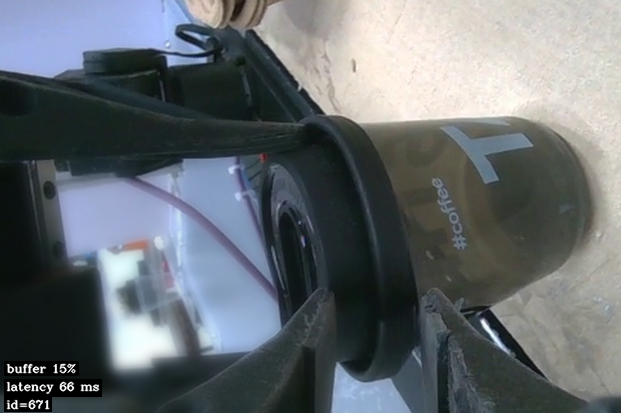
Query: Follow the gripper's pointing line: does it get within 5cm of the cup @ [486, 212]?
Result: Yep.
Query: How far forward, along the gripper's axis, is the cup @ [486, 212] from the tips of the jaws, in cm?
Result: 3.4cm.
